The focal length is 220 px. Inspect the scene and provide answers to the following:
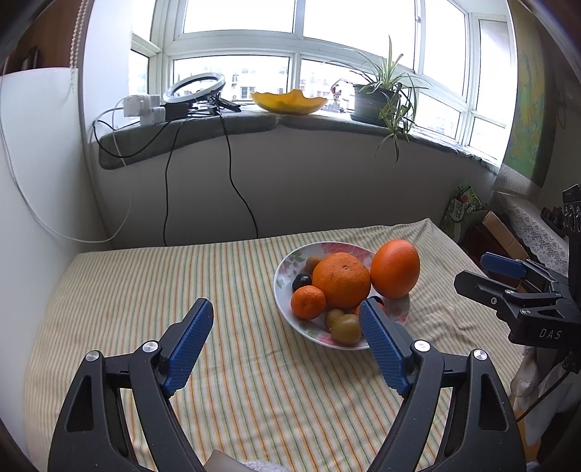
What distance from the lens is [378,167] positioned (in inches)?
22.05

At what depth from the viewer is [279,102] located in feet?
1.401

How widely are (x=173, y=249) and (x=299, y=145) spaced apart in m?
0.345

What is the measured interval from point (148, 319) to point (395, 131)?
0.572 meters

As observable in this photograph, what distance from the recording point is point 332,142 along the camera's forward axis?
491 mm

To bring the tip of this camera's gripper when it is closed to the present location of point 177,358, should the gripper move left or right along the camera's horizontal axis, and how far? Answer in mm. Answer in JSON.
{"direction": "left", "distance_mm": 40}

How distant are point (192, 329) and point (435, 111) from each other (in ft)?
6.668

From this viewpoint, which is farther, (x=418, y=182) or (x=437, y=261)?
(x=418, y=182)

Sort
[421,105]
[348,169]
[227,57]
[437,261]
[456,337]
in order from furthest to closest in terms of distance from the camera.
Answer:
[421,105]
[227,57]
[348,169]
[437,261]
[456,337]

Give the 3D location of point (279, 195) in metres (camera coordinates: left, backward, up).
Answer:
(0.017, -0.541, 0.111)

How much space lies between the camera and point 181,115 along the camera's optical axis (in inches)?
16.23

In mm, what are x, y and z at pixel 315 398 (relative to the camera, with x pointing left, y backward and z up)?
(-29, -179, -155)

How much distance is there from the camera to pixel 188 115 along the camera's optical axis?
43.0 centimetres

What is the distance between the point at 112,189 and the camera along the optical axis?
0.404m

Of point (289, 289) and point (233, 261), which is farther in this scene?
point (233, 261)

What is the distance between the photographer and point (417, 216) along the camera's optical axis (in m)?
0.722

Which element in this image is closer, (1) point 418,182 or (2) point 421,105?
(1) point 418,182

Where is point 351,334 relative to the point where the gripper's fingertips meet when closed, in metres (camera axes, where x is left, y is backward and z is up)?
(-0.064, -0.065, -0.056)

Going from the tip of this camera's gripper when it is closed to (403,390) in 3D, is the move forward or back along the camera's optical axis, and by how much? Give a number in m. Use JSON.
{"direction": "back", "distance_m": 0.075}

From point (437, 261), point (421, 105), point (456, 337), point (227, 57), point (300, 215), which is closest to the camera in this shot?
point (456, 337)

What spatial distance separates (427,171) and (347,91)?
76.9 cm

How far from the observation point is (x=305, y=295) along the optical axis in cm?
22.7

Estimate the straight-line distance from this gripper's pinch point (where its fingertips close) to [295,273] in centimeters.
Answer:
16.8

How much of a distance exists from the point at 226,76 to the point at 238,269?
1134 mm

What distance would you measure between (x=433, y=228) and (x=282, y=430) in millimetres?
505

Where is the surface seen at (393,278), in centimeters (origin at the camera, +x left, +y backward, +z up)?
(-12.2, -23.3, -4.3)

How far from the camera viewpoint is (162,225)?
0.494 meters
